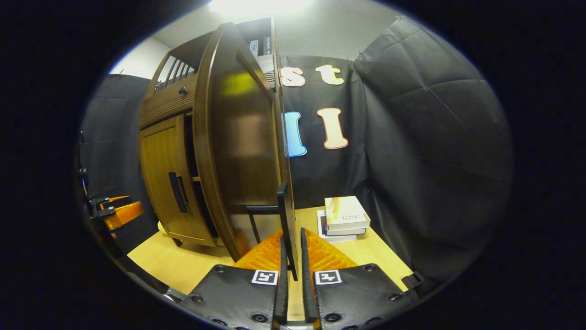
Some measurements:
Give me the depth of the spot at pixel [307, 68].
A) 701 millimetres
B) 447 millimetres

B) 447 millimetres

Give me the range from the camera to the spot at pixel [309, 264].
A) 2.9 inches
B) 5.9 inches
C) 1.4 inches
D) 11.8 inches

A) 2.9 inches

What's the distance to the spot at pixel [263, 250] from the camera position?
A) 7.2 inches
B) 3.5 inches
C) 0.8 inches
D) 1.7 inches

B) 3.5 inches

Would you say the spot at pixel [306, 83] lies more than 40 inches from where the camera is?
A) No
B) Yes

A) No

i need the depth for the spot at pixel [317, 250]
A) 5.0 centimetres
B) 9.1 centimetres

B) 9.1 centimetres

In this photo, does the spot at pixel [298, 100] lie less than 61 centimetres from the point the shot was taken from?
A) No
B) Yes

B) Yes

